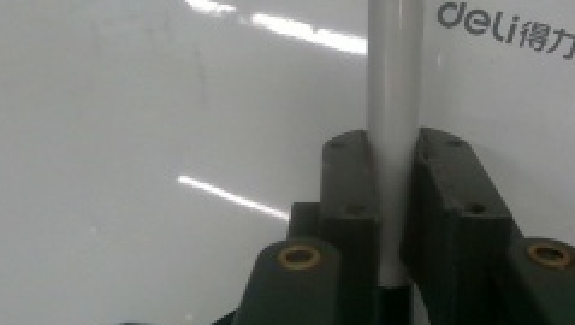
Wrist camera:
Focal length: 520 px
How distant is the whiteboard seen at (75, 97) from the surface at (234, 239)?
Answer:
~58 mm
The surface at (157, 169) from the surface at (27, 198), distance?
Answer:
~42 mm
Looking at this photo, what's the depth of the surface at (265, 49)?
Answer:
~126 mm
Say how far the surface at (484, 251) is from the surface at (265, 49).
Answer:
~74 mm
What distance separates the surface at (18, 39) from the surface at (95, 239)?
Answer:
~58 mm
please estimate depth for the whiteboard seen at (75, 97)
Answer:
~145 mm
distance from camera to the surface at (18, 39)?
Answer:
~150 mm
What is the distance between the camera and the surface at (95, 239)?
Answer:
~146 mm
